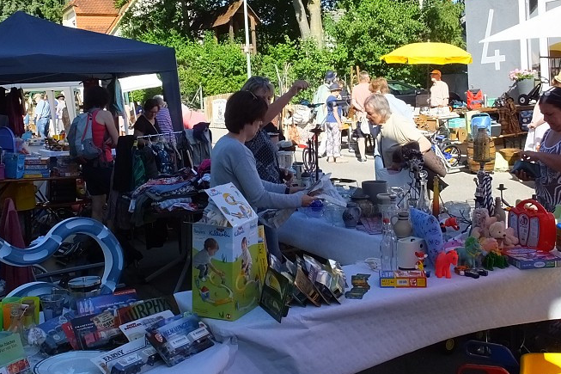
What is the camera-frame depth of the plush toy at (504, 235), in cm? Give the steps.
Edge pixels: (490, 223), (516, 245)
Physical size across the view ≈ 16.9 cm
Apparent size = √((516 - 490)² + (245 - 223)²) = 34 px
Focal length ≈ 640 px
Depth = focal length × physical size / apparent size = 640 × 16.9 / 34 = 318.1 cm
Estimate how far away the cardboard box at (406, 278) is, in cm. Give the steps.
Edge pixels: (379, 278), (426, 278)
Physical size across the view ≈ 20.2 cm
Apparent size = 426 - 379 = 47 px
Depth = focal length × physical size / apparent size = 640 × 20.2 / 47 = 275.1 cm
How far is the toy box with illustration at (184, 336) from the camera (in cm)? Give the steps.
Edge pixels: (156, 351), (207, 325)
Physical size across the view ≈ 19.7 cm
Apparent size = √((207 - 156)² + (351 - 325)²) = 57 px
Depth = focal length × physical size / apparent size = 640 × 19.7 / 57 = 221.2 cm
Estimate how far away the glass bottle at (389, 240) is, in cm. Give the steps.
Edge pixels: (388, 204), (388, 277)
Physical size across the view ≈ 33.4 cm
Apparent size = 277 - 204 = 73 px
Depth = focal length × physical size / apparent size = 640 × 33.4 / 73 = 292.8 cm
